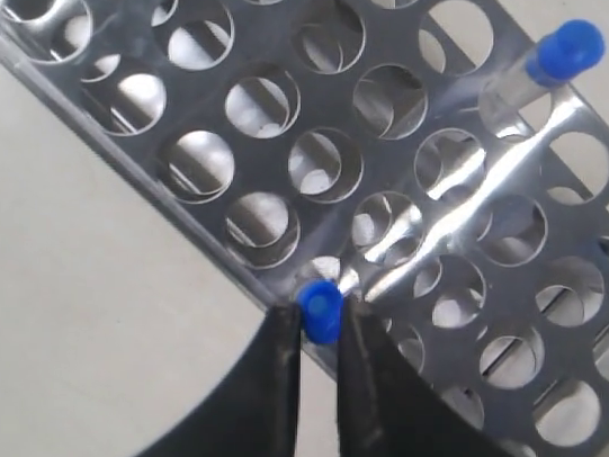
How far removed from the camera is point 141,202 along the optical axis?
9.25 inches

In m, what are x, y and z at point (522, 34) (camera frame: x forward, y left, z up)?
(0.155, -0.063, 0.056)

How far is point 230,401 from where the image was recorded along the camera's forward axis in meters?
0.08

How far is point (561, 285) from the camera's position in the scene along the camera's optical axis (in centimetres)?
16.6

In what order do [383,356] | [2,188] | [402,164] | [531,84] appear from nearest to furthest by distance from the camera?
[383,356] → [531,84] → [402,164] → [2,188]

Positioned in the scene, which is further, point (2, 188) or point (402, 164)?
point (2, 188)

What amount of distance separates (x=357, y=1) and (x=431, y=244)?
0.238 feet

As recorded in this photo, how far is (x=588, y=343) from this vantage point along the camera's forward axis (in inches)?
6.61

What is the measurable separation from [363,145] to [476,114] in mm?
34

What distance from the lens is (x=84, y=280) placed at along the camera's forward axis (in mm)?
236

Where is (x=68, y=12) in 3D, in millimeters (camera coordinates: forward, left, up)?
(149, 63, 58)

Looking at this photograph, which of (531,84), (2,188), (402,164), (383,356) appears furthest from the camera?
(2,188)

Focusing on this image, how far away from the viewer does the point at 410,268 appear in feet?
0.53

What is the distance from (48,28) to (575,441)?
0.631 ft

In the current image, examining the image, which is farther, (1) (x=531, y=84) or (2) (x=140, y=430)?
(2) (x=140, y=430)

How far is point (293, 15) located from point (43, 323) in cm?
16.6

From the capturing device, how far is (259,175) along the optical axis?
15.6 centimetres

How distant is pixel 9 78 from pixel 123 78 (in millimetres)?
99

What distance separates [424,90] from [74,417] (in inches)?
7.67

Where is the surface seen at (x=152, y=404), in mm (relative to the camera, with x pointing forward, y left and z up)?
(244, 64, -74)

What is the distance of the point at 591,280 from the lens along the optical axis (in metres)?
0.17

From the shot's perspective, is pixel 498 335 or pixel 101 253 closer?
pixel 498 335

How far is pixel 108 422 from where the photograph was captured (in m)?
0.24
